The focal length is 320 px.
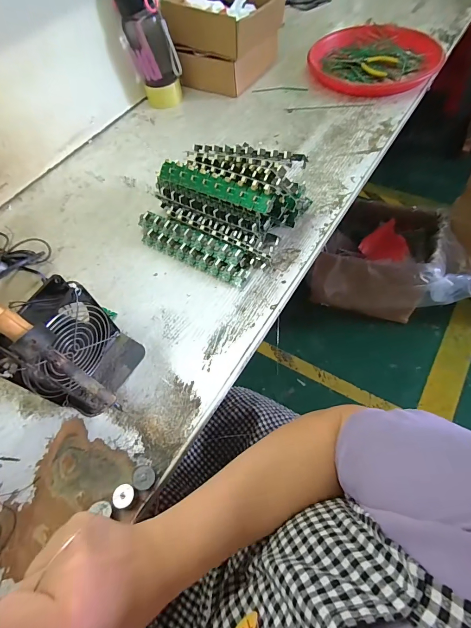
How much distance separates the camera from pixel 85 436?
39.2 cm

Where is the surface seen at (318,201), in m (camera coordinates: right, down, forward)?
(0.144, -0.196, 0.562)

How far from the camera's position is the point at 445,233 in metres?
1.00

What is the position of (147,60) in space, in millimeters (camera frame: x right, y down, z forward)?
(-186, -535, 682)

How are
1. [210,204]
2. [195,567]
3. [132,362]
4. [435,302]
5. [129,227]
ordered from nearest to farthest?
[195,567] < [132,362] < [210,204] < [129,227] < [435,302]

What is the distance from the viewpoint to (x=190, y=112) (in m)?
0.74

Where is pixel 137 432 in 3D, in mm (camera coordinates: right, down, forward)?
(-118, 143, 389)

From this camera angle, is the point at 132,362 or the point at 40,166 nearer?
the point at 132,362

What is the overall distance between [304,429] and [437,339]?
3.353 feet

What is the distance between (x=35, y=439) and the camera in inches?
15.55

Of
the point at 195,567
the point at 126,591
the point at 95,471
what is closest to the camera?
the point at 126,591

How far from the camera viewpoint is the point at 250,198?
0.45 m

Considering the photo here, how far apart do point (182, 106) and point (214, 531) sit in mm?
843

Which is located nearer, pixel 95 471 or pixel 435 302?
pixel 95 471

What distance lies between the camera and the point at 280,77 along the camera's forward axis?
2.533 ft

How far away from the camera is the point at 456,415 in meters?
1.01

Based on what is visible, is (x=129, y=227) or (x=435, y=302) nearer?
(x=129, y=227)

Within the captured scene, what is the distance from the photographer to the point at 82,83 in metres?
0.68

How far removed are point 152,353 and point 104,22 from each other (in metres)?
0.70

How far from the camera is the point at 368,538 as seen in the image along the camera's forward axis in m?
0.21

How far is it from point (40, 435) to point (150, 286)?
0.799 feet

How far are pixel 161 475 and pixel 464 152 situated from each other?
1987 mm

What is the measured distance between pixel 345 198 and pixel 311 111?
27.5 cm
